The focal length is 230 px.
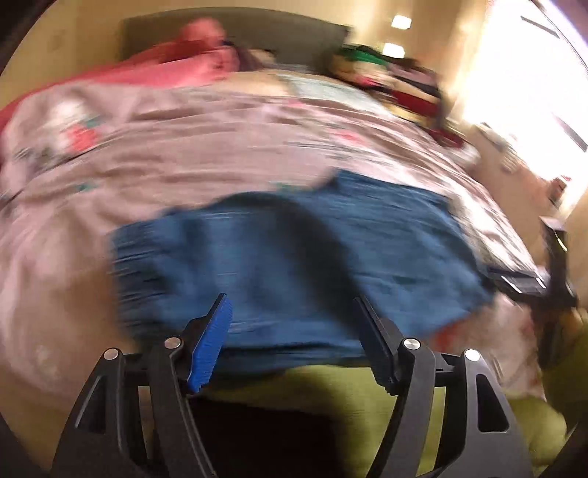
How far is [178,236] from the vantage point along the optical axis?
0.17m

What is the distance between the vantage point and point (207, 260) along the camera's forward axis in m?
0.17

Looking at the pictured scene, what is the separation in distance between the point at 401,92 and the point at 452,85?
0.55 meters

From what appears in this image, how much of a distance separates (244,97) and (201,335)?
2.003 feet

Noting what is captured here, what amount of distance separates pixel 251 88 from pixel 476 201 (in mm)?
845

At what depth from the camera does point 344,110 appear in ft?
2.07

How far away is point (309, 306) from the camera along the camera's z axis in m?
0.17

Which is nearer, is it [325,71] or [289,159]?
[289,159]

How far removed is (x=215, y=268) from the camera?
0.538 feet

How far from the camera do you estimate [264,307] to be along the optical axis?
157mm

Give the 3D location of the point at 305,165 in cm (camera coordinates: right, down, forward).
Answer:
(2.0, -11.4, 32.3)

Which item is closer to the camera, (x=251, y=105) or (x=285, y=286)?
(x=285, y=286)

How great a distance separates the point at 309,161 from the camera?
333 mm

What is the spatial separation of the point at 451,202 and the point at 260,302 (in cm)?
39.1

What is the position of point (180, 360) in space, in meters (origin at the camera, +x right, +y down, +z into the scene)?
(-0.038, 0.041, 0.063)

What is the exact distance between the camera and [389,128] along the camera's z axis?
24.01 inches

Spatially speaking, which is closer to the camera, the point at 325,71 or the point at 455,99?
the point at 455,99

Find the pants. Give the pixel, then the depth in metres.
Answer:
[294, 257], 0.196 metres
